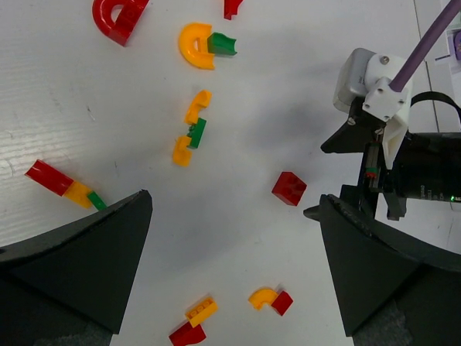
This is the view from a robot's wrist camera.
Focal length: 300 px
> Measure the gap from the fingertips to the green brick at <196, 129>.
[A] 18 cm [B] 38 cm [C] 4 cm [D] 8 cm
[A] 18 cm
